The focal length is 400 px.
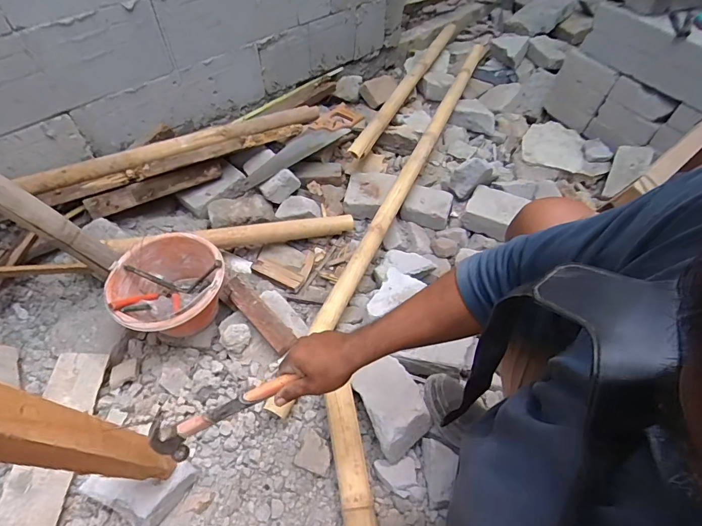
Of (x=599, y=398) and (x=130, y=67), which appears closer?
(x=599, y=398)

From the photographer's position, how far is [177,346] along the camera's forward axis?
1004 millimetres

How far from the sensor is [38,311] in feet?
3.47

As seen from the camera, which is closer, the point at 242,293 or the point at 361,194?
the point at 242,293

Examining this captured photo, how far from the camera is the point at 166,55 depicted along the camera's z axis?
1.13 meters

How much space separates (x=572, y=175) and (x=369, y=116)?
0.77 metres

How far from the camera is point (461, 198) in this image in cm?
127.6

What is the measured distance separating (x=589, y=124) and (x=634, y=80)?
0.569 feet

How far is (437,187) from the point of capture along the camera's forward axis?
1314 millimetres

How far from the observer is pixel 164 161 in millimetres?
1151

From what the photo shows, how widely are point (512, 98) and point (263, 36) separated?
3.216 feet

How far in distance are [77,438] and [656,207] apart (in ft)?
2.10

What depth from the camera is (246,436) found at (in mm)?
823

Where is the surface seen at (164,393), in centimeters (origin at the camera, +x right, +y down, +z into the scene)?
(-42.5, 29.8, 90.7)

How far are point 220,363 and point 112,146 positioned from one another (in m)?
0.74

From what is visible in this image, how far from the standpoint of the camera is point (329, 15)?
4.569ft

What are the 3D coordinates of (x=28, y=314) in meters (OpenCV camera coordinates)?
(-0.850, 0.135, 1.047)

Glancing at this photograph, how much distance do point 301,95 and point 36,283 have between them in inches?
39.95

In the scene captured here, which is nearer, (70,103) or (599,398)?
(599,398)

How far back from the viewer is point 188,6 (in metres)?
1.11

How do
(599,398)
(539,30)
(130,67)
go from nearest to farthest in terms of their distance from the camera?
1. (599,398)
2. (130,67)
3. (539,30)

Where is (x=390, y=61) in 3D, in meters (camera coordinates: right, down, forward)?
(0.171, -0.874, 1.729)

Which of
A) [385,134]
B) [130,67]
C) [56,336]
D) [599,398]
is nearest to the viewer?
[599,398]
